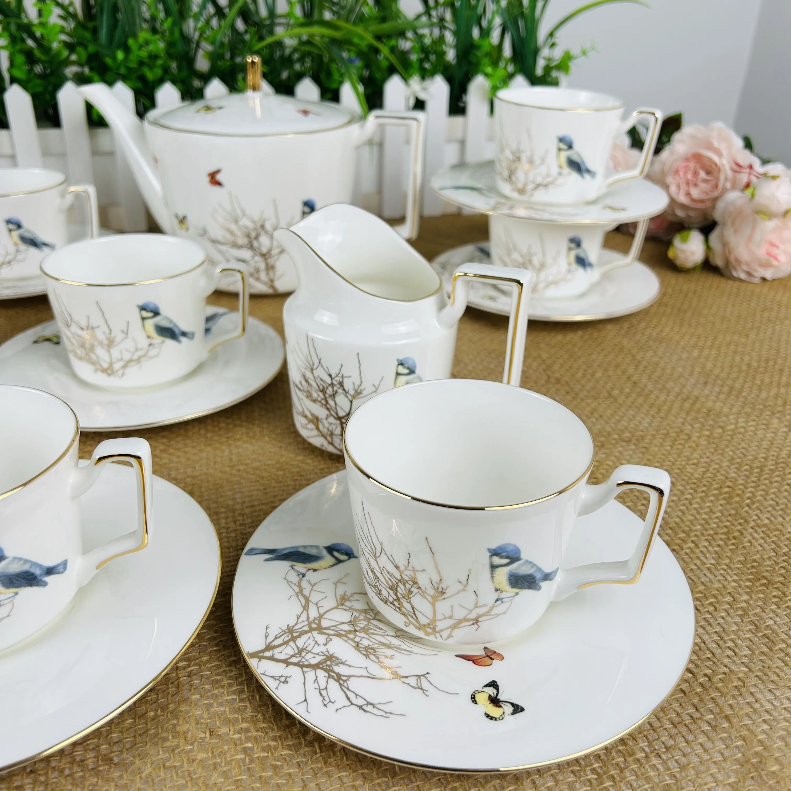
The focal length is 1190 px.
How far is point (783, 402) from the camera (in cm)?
61.1
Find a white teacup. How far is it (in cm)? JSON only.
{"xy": [477, 507], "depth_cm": 40.5}
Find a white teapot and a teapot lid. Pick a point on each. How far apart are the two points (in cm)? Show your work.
White teapot: at (248, 168), depth: about 67.3 cm
Teapot lid: at (253, 116), depth: about 67.8 cm
Difference across the image: about 3.0 cm
Depth difference = 67.8 - 67.3 = 0.5 cm
Straight-line distance = sqrt(difference across the image^2 + depth difference^2) = sqrt(3.0^2 + 0.5^2) = 3.0 cm
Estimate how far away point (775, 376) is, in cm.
64.0
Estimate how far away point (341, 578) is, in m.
0.46
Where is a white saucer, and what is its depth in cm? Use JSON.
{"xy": [434, 684], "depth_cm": 42.0}
